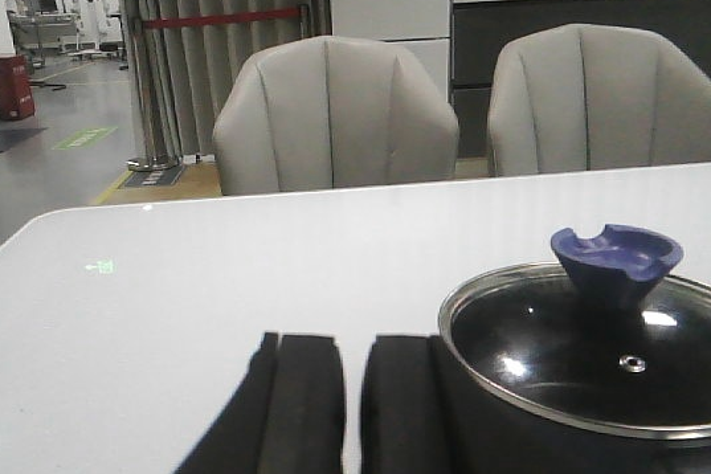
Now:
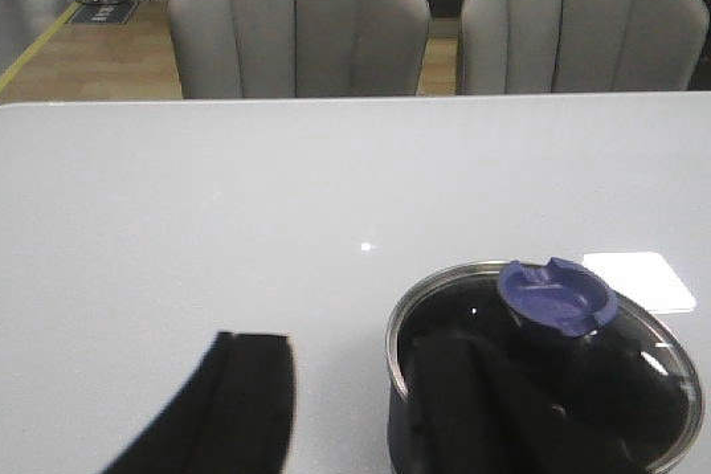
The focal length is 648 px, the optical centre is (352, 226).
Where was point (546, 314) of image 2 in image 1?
[607, 266]
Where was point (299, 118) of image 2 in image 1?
[338, 202]
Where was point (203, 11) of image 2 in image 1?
[244, 135]
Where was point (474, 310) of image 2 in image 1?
[531, 309]
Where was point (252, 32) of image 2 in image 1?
[290, 154]
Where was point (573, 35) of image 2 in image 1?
[601, 136]
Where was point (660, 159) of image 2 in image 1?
[708, 212]
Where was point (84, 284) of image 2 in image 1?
[126, 339]
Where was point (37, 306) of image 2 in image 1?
[78, 360]
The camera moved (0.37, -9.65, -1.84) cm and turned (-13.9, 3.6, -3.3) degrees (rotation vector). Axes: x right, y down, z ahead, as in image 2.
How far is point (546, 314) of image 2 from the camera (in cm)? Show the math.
Same point in image 1: (607, 266)
Lens distortion: small
Without the rotation = (607, 266) rotated by (13.9, -3.6, 3.3) degrees = (565, 122)
Shift in y = 122 - 314 = -192 px
Pixels from centre = 122 - 226 = -104 px
Depth = (focal length · move down - pixels from centre · move ahead) / shift = (648 · (-9.65) - (-104) · (-1.84)) / (-192) = (-6253.2 - 191.36) / (-192) = -6444.56 / (-192) = 33.6 cm
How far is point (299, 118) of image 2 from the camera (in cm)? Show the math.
Same point in image 1: (338, 202)
Lens distortion: small
Without the rotation = (338, 202) rotated by (13.9, -3.6, 3.3) degrees = (302, 38)
Shift in y = 38 - 118 = -80 px
Pixels from centre = 38 - 226 = -188 px
Depth = (focal length · move down - pixels from centre · move ahead) / shift = (648 · (-9.65) - (-188) · (-1.84)) / (-80) = (-6253.2 - 345.92) / (-80) = -6599.12 / (-80) = 82.5 cm
